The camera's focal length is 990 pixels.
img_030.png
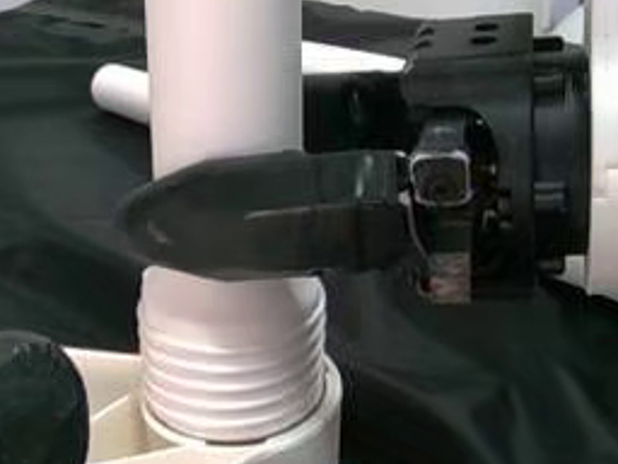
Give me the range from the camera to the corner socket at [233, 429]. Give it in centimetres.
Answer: Roughly 26.6 centimetres
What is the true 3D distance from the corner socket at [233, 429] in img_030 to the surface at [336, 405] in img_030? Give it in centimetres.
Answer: Roughly 3.6 centimetres
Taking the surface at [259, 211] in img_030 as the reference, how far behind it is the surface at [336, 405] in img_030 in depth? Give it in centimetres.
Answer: Roughly 7.2 centimetres
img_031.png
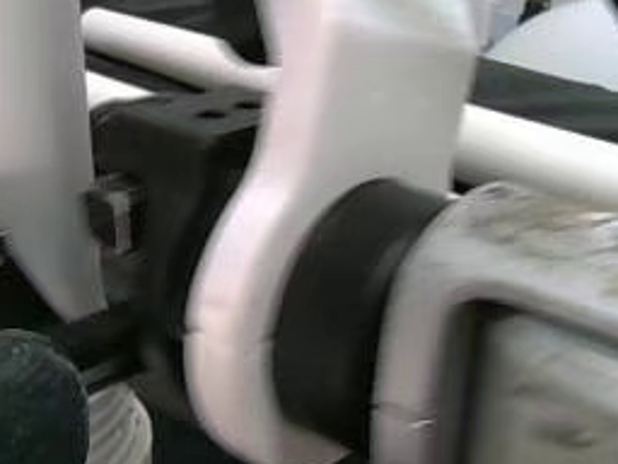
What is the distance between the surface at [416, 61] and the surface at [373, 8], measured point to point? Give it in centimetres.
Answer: Roughly 1.3 centimetres
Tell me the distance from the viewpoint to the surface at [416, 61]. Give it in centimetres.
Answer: Roughly 17.1 centimetres
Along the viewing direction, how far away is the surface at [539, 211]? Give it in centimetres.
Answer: Roughly 15.6 centimetres
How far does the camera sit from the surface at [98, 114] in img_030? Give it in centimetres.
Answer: Roughly 64.6 centimetres
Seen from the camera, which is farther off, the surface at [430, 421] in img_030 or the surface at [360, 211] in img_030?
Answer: The surface at [430, 421] in img_030
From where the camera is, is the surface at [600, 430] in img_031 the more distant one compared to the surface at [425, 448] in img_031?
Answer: No
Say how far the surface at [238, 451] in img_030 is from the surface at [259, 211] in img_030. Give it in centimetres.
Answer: Roughly 7.9 centimetres
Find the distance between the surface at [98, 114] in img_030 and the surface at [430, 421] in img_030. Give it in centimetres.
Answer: Roughly 38.6 centimetres
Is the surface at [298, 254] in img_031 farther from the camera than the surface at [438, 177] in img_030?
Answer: No
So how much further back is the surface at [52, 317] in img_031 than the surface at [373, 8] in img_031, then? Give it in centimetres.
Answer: Roughly 4.5 centimetres
